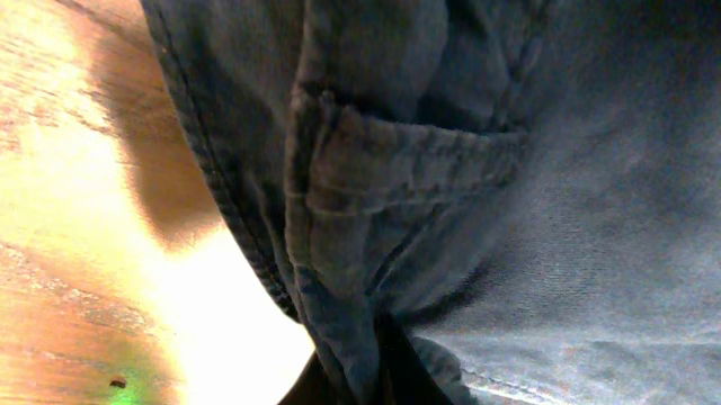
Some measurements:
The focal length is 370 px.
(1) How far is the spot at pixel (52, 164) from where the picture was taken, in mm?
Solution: 61 mm
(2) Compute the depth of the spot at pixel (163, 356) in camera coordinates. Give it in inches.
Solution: 3.7 in
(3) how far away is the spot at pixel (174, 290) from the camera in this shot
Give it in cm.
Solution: 8.2 cm
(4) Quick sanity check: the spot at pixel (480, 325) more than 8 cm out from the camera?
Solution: yes
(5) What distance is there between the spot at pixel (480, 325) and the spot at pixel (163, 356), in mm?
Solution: 92 mm
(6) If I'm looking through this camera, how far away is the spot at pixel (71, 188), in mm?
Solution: 64 mm
